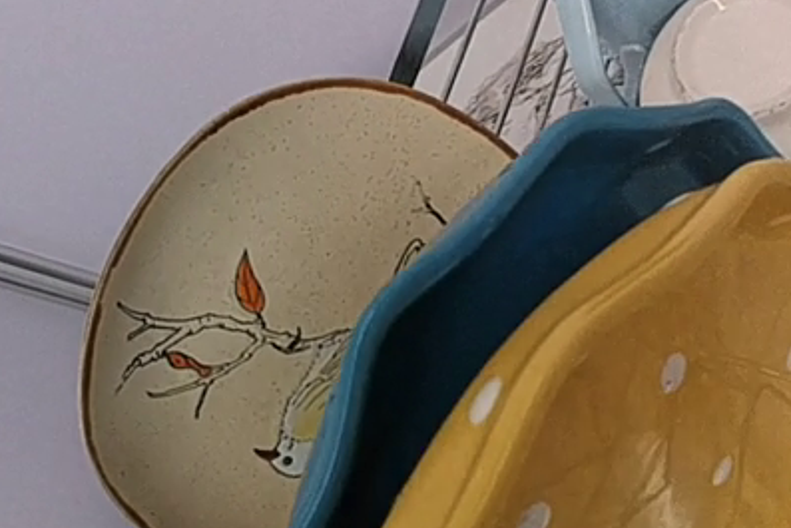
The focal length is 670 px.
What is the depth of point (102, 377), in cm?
20.4
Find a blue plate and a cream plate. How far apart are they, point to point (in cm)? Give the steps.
Blue plate: at (606, 168), depth ≈ 11.9 cm
Cream plate: at (248, 264), depth ≈ 22.4 cm
Difference across the image ≈ 8.2 cm
Depth difference = 22.4 - 11.9 = 10.5 cm
Total distance = √(difference across the image² + depth difference²) = √(8.2² + 10.5²) = 13.3 cm
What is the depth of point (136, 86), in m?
0.46
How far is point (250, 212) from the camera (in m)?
0.22
